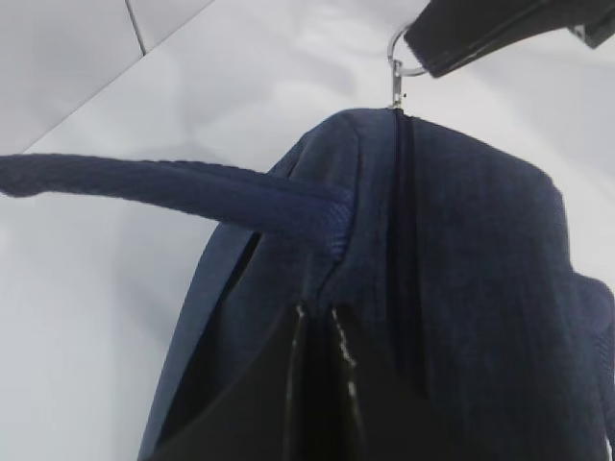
Guess how far the surface at (432, 56) is from the lens.
A: 133 mm B: 223 mm C: 376 mm D: 632 mm
-> B
How far does the camera sit from the surface at (42, 325)?
A: 280 mm B: 177 mm C: 442 mm D: 112 mm
-> A
Say which is nearer to the lens: the surface at (590, 77) or the surface at (16, 384).
A: the surface at (590, 77) B: the surface at (16, 384)
-> B
300 mm — is the surface at (362, 212) closer than that to the camera?
A: No B: Yes
-> B
Estimate the camera's range to the surface at (147, 337).
A: 155 mm B: 85 mm C: 284 mm D: 46 mm
-> C
Distance, the surface at (432, 56) to the surface at (590, 77)?
A: 272 mm B: 703 mm C: 438 mm D: 1128 mm
-> A
does the surface at (342, 276) exceed 200 mm in distance from the camera
A: No B: Yes
-> A
The surface at (342, 276) and the surface at (16, 384): distance?
A: 228 mm B: 146 mm C: 356 mm
-> A
